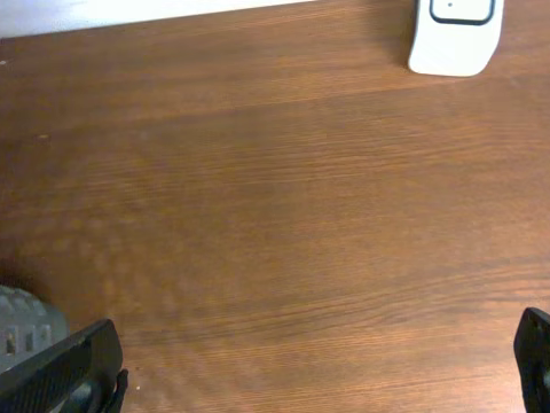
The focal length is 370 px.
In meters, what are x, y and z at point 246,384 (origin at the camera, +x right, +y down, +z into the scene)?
(-0.028, 0.184, 0.387)

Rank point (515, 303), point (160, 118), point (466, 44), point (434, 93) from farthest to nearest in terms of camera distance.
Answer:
1. point (160, 118)
2. point (434, 93)
3. point (466, 44)
4. point (515, 303)

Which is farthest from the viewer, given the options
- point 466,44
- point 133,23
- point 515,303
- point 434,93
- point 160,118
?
point 133,23

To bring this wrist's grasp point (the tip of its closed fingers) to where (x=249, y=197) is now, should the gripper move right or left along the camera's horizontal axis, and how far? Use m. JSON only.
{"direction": "left", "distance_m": 0.037}

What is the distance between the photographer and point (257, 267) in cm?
41.6

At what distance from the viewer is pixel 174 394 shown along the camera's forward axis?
1.289 feet

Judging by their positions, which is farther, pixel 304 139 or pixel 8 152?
pixel 8 152

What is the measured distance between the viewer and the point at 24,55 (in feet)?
1.714

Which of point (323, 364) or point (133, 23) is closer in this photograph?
point (323, 364)

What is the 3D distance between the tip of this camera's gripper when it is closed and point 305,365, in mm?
320

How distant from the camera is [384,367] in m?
0.375

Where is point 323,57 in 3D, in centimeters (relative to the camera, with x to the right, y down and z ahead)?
(6.4, -19.1, 47.5)

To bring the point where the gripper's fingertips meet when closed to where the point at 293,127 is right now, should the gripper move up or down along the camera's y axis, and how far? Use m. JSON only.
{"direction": "up", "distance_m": 0.130}

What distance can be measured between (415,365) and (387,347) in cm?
3.3

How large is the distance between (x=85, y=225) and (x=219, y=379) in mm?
233

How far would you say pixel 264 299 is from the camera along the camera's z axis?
407 mm

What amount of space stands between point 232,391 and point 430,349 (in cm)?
21.1

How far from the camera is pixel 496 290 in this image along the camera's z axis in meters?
0.380

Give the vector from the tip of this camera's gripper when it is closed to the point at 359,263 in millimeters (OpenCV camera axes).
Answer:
(86, 29, 311)

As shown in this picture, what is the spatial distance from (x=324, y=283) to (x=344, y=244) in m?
0.048

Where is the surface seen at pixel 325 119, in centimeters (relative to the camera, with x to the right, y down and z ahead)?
(6.3, -10.6, 45.3)

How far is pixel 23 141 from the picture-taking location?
1.603ft

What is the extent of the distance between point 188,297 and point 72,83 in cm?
32.0

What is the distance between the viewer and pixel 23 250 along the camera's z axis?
1.480 feet

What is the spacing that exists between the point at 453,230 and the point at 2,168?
54.2cm

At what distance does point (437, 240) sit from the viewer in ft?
1.318

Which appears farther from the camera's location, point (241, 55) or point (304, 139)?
point (241, 55)
